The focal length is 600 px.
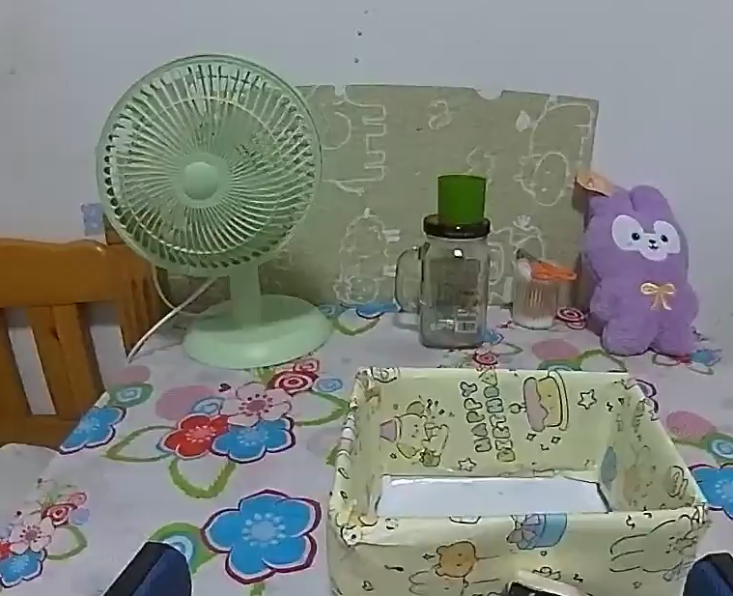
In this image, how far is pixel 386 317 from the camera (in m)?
0.749

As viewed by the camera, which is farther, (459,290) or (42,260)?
(42,260)

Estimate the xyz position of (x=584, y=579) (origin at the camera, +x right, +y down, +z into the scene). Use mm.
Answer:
(111, 144, 267)

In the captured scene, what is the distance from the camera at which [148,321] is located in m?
0.776

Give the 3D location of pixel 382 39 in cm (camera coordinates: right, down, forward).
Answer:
(1.3, -31.7, 67.8)

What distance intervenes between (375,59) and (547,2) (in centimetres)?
22.3

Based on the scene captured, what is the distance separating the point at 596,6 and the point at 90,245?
2.360 ft

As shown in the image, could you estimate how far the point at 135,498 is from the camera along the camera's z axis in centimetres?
42.4

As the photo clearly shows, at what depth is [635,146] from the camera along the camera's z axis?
0.700m

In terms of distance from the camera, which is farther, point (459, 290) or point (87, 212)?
point (87, 212)

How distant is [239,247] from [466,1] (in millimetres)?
404

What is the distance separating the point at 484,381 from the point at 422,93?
0.435 metres

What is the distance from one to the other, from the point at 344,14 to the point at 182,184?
0.319m

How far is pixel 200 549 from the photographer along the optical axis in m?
0.373

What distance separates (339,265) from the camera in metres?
0.783

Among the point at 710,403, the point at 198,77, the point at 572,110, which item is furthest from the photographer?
the point at 572,110

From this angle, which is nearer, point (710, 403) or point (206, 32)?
point (710, 403)

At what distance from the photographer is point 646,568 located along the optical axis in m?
0.263

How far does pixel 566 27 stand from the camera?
2.155 feet

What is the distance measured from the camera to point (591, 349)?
0.654 metres

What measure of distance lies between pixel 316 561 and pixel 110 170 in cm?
39.8

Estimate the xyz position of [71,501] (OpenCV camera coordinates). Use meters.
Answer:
(-0.242, 0.154, 0.417)

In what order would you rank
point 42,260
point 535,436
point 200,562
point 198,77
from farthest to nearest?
1. point 42,260
2. point 198,77
3. point 535,436
4. point 200,562
